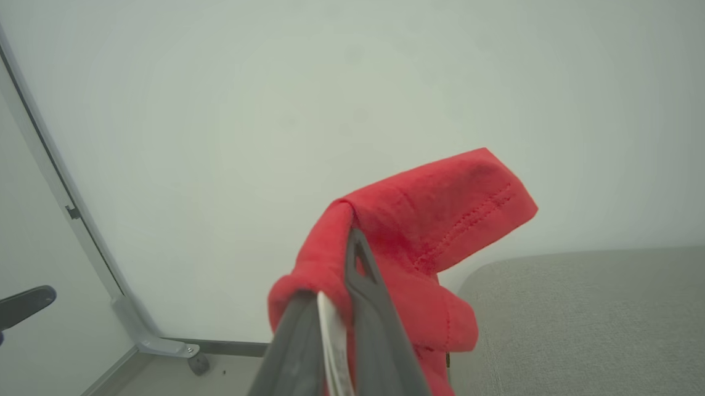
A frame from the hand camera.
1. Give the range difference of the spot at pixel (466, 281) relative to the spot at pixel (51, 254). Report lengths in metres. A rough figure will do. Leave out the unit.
-0.18
